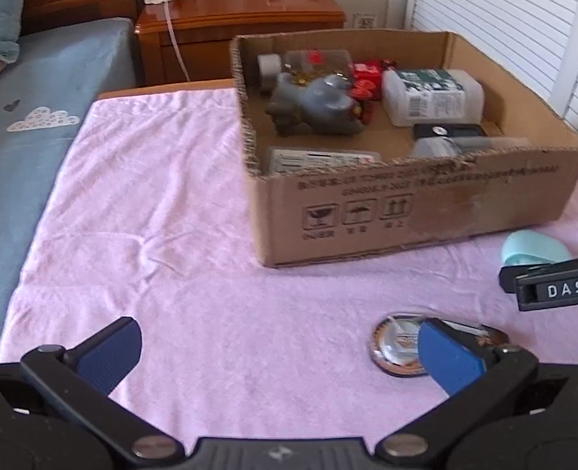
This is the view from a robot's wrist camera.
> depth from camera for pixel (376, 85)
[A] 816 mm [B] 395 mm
B
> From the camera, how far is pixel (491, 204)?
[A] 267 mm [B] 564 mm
A
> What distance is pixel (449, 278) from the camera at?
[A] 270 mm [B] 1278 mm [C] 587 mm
A
